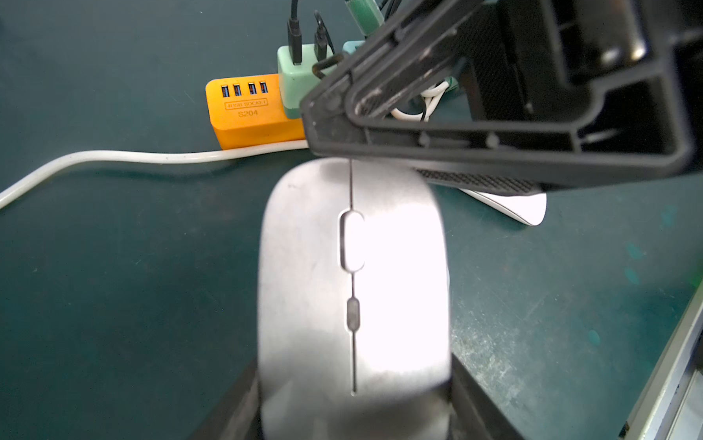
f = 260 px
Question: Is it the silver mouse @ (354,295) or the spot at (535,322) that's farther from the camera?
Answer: The spot at (535,322)

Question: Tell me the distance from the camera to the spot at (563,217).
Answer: 276mm

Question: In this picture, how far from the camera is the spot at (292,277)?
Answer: 74mm

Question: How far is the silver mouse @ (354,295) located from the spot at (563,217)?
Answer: 302mm

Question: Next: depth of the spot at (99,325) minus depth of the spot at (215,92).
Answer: -36mm

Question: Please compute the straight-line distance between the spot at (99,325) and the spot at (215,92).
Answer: 174mm

